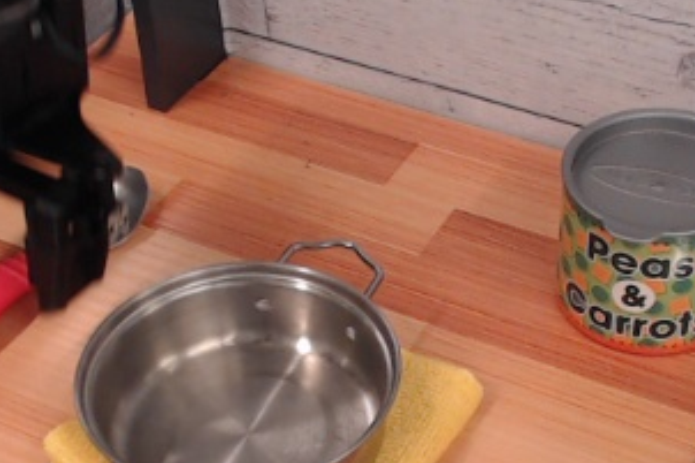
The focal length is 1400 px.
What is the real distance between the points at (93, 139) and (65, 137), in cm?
0.9
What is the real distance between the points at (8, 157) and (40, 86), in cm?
3.1
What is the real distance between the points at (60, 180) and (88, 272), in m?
0.047
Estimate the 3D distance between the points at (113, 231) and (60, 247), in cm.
1.8
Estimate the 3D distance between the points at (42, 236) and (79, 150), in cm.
3.1
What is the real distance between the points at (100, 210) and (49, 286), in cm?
3.7
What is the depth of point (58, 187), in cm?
45.0
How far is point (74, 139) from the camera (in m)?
0.449
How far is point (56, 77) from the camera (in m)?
0.457
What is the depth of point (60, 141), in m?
0.448
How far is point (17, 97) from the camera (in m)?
0.443
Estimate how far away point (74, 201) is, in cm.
44.8
